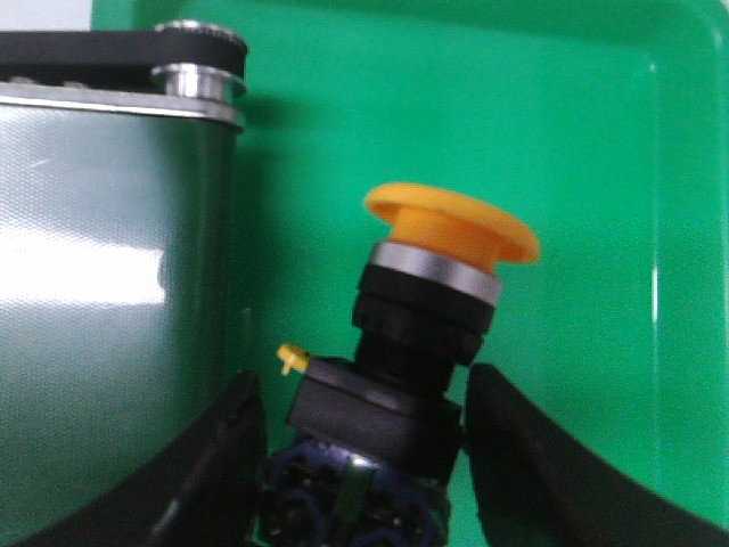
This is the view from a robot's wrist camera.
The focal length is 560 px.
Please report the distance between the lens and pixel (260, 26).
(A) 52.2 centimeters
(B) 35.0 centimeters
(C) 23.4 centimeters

C

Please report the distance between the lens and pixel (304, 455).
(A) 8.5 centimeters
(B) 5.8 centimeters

A

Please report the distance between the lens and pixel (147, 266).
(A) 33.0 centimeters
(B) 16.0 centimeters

B

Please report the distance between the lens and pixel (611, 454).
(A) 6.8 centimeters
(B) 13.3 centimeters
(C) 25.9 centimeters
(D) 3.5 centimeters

C

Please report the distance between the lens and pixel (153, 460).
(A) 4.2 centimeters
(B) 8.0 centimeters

B

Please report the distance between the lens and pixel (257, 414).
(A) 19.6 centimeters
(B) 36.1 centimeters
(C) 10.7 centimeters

C

